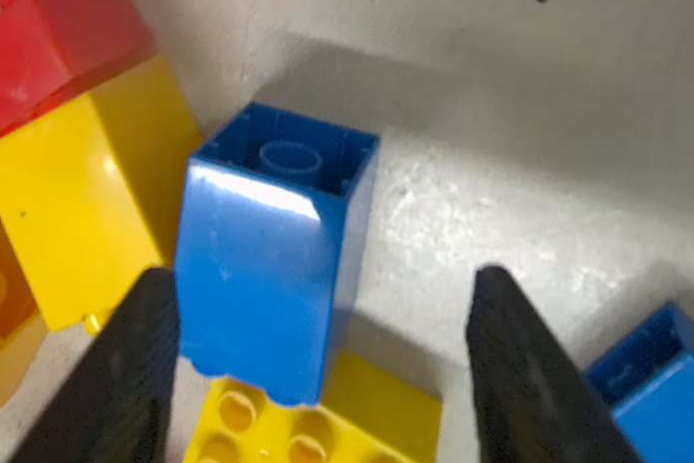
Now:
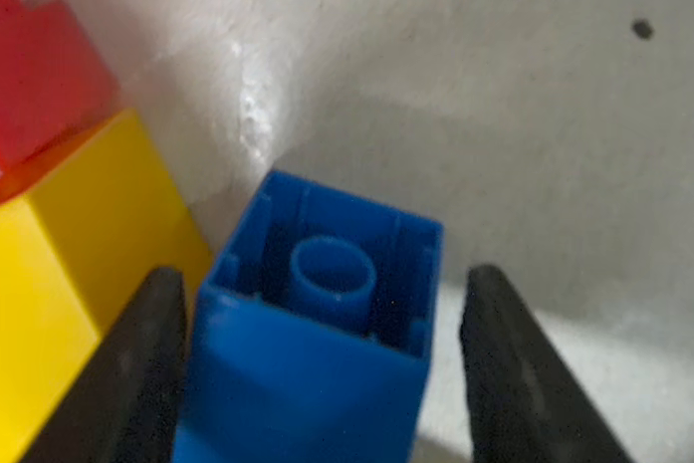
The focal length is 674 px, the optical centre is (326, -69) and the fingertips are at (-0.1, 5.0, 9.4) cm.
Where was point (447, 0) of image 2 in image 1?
out of view
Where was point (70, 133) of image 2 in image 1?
[120, 60]
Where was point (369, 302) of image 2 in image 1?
[315, 173]
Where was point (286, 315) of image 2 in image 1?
[253, 174]
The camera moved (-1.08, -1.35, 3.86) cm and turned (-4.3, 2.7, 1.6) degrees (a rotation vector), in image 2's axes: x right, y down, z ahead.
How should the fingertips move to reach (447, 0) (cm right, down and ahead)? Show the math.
In image 1: out of view, so can't triangulate
Estimated depth: about 11.0 cm
Right of the camera = (x - centre x) * depth / focal length = (447 - 326) * 11.0 / 674 = 2.0 cm
Down from the camera = (y - centre y) * depth / focal length = (0 - (-69)) * 11.0 / 674 = 1.1 cm
Offset = (right, down, depth) - fingertips = (2.0, 1.1, 11.0) - (-0.1, 5.0, 9.4) = (2.1, -3.9, 1.6) cm
Between the fingers? no
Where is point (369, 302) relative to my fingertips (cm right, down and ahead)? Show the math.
In image 1: (315, 173)
Lens distortion: small
Corrected for the turn = (315, 173) rotated by (4.3, -2.7, -1.6) degrees = (290, 118)
Shift in y = 118 - 302 = -184 px
Pixels from centre = 118 - (-69) = 187 px
Depth = (focal length * move down - pixels from centre * move ahead) / shift = (674 * (-1.35) - 187 * 3.86) / (-184) = (-909.9 - 721.82) / (-184) = -1631.72 / (-184) = 8.9 cm
Right of the camera: about 0.6 cm
Down from the camera: about 4.6 cm
Offset = (right, down, depth) - fingertips = (0.6, 4.6, 8.9) - (-0.1, 5.0, 9.4) = (0.7, -0.4, -0.5) cm
Between the fingers? yes
